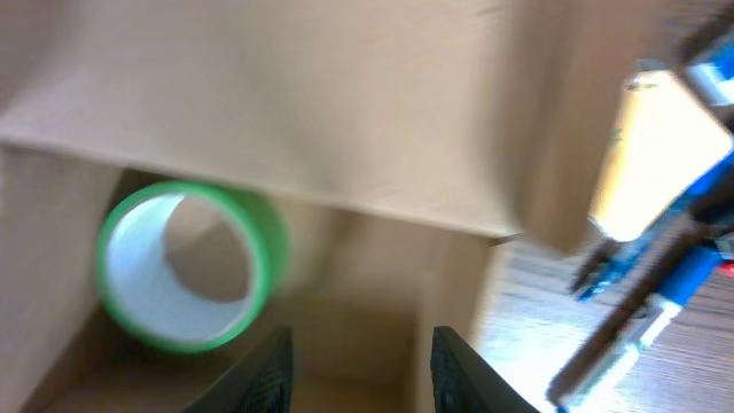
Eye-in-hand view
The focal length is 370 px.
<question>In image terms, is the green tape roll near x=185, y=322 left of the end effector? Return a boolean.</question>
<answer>true</answer>
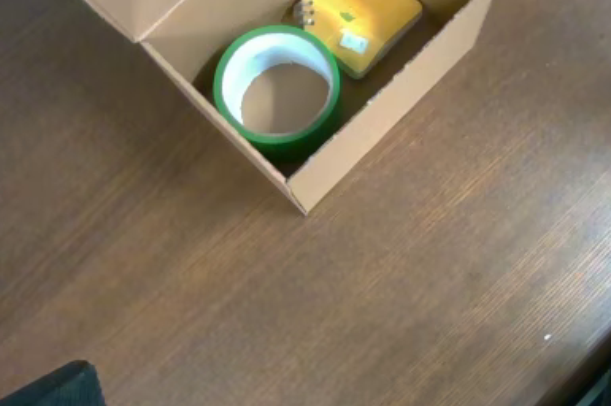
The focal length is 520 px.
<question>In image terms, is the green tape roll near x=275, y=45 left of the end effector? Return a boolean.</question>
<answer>true</answer>
